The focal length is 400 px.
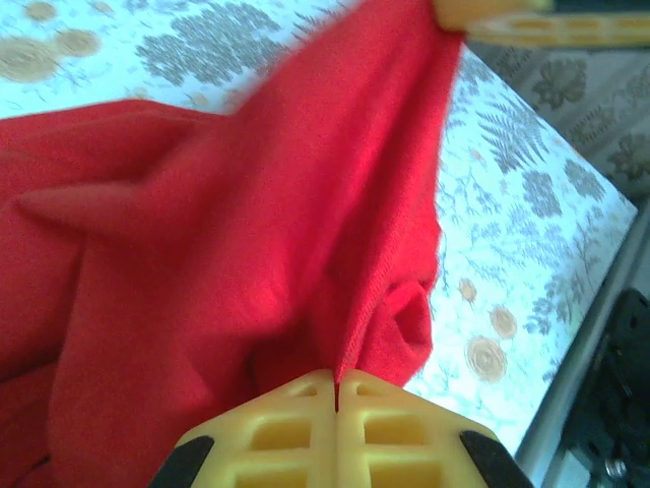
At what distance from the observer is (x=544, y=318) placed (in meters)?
0.340

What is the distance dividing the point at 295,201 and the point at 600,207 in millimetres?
470

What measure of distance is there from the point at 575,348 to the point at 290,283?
0.316m

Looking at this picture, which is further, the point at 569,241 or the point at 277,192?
the point at 569,241

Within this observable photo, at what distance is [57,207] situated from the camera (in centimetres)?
18.2

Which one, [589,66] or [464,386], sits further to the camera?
[589,66]

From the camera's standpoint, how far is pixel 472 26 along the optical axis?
0.352 feet

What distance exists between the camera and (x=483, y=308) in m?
0.320

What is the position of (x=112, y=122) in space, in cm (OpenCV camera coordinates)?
(-12.8, -7.2, 23.2)

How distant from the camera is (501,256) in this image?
1.169 feet

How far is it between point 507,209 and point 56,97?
392 millimetres

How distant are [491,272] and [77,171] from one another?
1.036 ft

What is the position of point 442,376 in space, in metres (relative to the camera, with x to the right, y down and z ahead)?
(0.080, 0.093, 0.277)

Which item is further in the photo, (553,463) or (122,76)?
(122,76)

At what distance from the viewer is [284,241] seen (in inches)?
4.79

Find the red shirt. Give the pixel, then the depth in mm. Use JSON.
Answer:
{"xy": [254, 254], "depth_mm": 122}

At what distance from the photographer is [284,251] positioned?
122mm

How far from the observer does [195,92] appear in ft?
1.050
